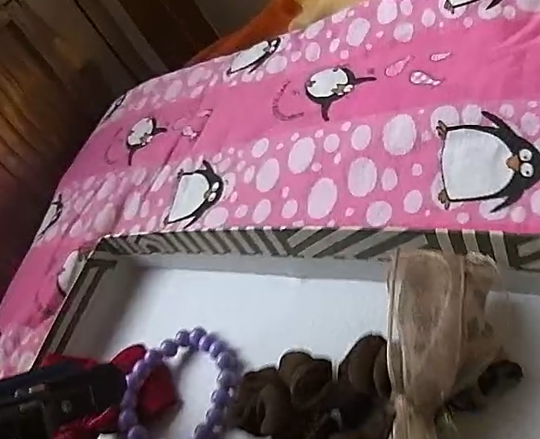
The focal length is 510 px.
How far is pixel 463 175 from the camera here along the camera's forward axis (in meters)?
0.23

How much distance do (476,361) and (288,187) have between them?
16.4 cm

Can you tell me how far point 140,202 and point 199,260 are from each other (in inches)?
4.67

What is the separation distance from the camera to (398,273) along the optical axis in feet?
0.56

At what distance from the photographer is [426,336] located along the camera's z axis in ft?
0.50

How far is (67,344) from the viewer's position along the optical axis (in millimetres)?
292

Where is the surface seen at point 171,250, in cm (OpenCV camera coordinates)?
(-5.6, 1.6, 28.7)

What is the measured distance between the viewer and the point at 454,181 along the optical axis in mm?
233

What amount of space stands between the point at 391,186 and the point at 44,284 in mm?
280

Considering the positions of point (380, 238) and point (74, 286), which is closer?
point (380, 238)

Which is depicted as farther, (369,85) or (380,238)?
(369,85)

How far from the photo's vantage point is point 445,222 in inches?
8.88

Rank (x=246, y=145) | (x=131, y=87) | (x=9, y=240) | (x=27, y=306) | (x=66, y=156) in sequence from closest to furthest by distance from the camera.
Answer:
(x=246, y=145)
(x=27, y=306)
(x=9, y=240)
(x=66, y=156)
(x=131, y=87)

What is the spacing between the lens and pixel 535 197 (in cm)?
20.6

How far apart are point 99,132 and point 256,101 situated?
0.21 metres

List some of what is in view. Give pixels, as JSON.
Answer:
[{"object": "purple bead bracelet", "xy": [225, 397]}]

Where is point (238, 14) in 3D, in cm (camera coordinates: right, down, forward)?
(-6.3, -31.4, 74.9)

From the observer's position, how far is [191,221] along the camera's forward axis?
1.088 ft
